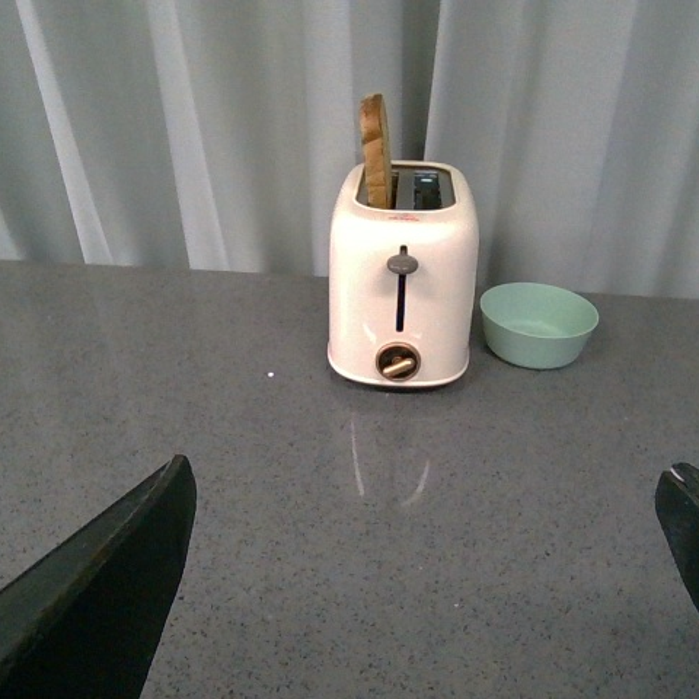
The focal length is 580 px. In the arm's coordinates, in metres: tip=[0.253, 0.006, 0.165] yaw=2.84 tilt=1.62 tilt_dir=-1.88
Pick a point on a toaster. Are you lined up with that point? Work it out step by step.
Toaster: pixel (404, 275)
Going straight down, the gripper lands: below the picture
Error right in the picture ≈ 0.024 m
Error up in the picture ≈ 0.364 m
Picture right, in the arm's axes = (cos(yaw), sin(yaw)) = (cos(2.84), sin(2.84)) = (-0.955, 0.297)
Picture up, in the arm's axes = (-sin(yaw), cos(yaw)) = (-0.297, -0.955)
Move = error right × picture right + error up × picture up = 0.024 × (-0.955, 0.297) + 0.364 × (-0.297, -0.955) = (-0.131, -0.340) m
Target = tip + move = (0.253, 0.006) + (-0.131, -0.340) = (0.122, -0.334) m
Length of the move = √((-0.131)² + (-0.340)²) = 0.364 m
Lined up (within 0.02 m)? 0.364 ≥ 0.02, so no
